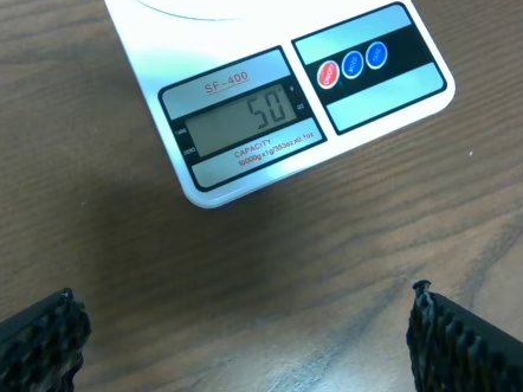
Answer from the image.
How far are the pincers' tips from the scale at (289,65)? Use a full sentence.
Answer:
The straight-line distance between the gripper tips and the scale at (289,65) is 138 millimetres.
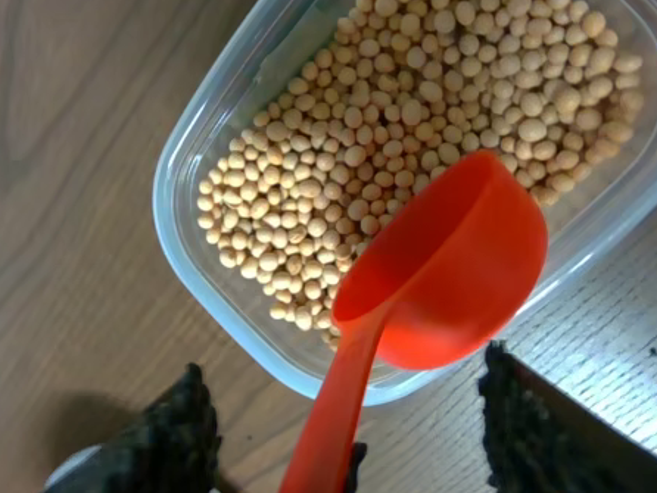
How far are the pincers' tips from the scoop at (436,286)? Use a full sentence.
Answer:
The straight-line distance between the gripper tips and the scoop at (436,286) is 35 millimetres.
